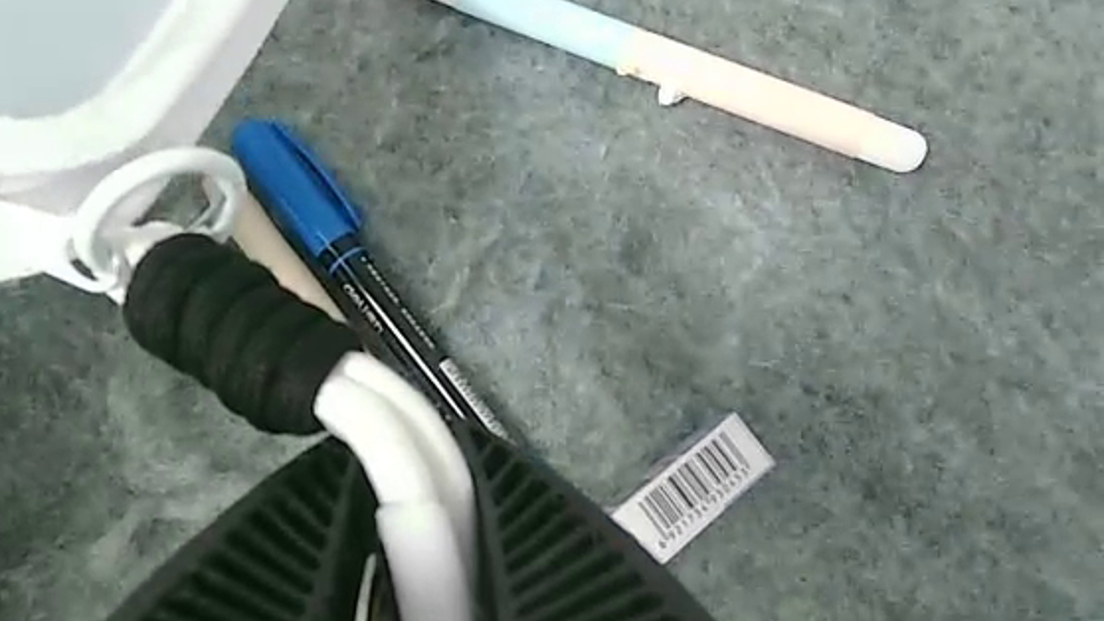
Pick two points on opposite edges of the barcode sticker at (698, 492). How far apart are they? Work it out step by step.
Real size ≈ 1.5 cm
Opposite edges: (671, 461), (718, 515)
Apparent size = √((718 − 671)² + (515 − 461)²) = 72 px
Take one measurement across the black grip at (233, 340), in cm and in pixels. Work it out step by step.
Real size ≈ 1.7 cm
Opposite edges: (202, 386), (276, 281)
Apparent size = √((276 − 202)² + (386 − 281)²) = 128 px
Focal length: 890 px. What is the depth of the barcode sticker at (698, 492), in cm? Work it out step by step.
Distance from the camera = focal length × real size ÷ apparent size = 890 × 1.5 ÷ 72 = 18.5 cm
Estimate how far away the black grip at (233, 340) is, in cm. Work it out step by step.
Distance from the camera = focal length × real size ÷ apparent size = 890 × 1.7 ÷ 128 = 11.8 cm
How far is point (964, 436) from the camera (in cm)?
22.1
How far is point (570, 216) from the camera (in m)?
0.23
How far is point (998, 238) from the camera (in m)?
0.23
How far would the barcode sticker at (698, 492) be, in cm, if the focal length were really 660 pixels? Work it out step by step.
Distance from the camera = focal length × real size ÷ apparent size = 660 × 1.5 ÷ 72 = 13.8 cm
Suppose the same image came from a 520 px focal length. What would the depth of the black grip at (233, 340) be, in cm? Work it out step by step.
Distance from the camera = focal length × real size ÷ apparent size = 520 × 1.7 ÷ 128 = 6.9 cm
